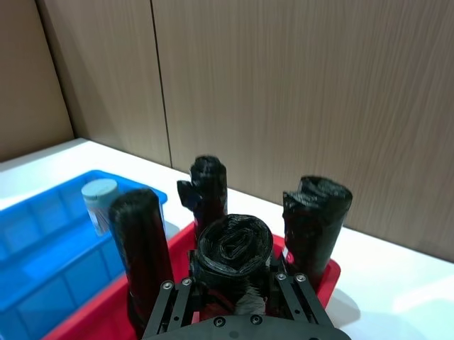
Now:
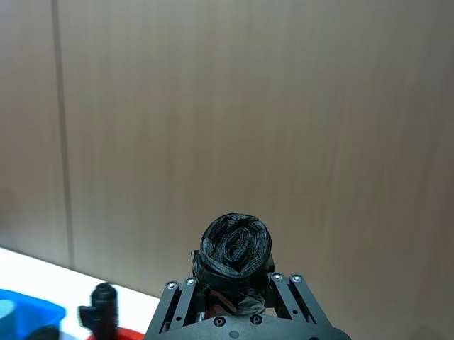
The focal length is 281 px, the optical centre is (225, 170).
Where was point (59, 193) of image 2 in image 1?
[155, 82]
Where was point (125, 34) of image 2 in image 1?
out of view
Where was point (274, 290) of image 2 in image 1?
on the gripper
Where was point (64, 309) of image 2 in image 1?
[165, 194]
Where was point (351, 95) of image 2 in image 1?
out of view
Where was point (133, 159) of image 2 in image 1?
[235, 19]
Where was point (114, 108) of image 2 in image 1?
out of view
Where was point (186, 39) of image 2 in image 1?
out of view
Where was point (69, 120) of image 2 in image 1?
out of view
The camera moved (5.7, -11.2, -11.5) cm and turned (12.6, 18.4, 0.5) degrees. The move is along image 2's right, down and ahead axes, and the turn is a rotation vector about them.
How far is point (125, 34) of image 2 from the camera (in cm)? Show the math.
Same point in image 1: out of view, so can't triangulate
Depth by eye ≈ 50.8 cm
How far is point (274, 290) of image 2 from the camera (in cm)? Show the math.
Same point in image 1: it moves with the camera, so can't triangulate
Depth by eye ≈ 13.7 cm
